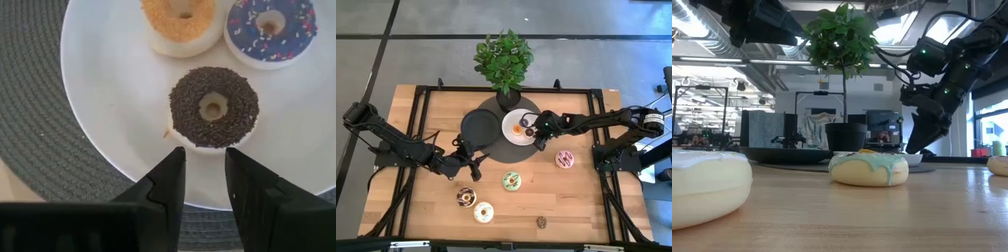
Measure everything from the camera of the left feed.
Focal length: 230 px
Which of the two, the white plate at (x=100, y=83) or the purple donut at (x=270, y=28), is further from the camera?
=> the white plate
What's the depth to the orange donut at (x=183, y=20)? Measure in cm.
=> 12.5 cm
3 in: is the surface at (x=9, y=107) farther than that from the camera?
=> yes
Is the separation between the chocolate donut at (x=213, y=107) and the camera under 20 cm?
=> yes
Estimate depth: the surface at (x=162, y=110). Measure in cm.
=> 14.0 cm
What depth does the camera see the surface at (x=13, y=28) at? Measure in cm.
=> 18.4 cm
